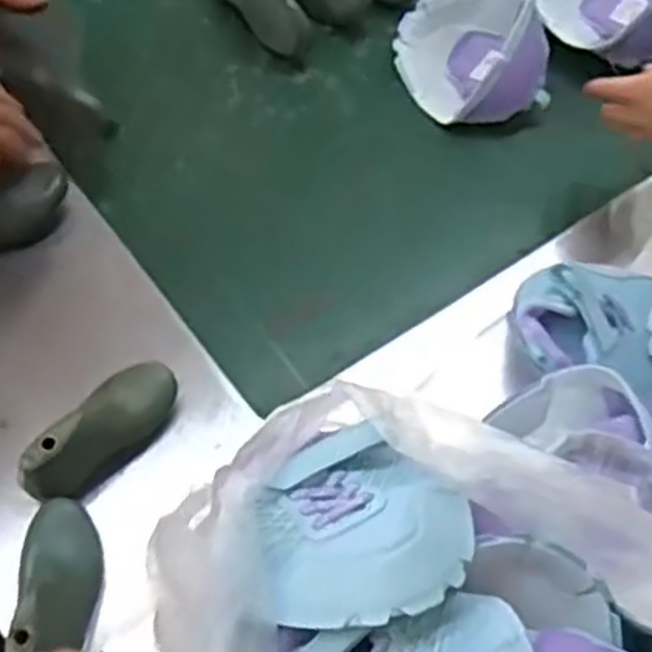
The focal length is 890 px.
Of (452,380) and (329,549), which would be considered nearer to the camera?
(329,549)

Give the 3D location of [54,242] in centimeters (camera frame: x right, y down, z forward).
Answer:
(-24.3, -7.4, 80.9)

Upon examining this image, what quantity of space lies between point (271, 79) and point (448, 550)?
0.630 m

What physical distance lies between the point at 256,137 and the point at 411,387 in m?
0.322

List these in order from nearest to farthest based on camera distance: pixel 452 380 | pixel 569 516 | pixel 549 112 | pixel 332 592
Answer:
1. pixel 332 592
2. pixel 569 516
3. pixel 452 380
4. pixel 549 112

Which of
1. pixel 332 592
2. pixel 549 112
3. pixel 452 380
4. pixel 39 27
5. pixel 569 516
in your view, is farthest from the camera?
pixel 549 112

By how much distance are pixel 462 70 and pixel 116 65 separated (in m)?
0.353

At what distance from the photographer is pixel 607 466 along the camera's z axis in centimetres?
54.7

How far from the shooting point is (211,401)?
71.8 centimetres

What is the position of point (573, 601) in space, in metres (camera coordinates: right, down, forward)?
(0.137, 0.152, 0.478)

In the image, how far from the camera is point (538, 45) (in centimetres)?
90.0

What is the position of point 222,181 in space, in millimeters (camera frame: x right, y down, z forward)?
(-101, -139, 884)

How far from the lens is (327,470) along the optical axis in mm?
504

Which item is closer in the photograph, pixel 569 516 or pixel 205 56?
pixel 569 516

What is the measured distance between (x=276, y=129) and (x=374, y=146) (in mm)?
102

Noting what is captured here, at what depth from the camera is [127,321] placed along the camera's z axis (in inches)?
29.67

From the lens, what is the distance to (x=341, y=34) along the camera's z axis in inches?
38.41

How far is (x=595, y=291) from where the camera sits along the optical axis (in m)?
0.716

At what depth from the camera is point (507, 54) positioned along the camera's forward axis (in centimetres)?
87.9

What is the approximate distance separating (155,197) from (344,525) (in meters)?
0.475

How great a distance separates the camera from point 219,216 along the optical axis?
0.882 m

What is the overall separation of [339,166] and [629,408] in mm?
409
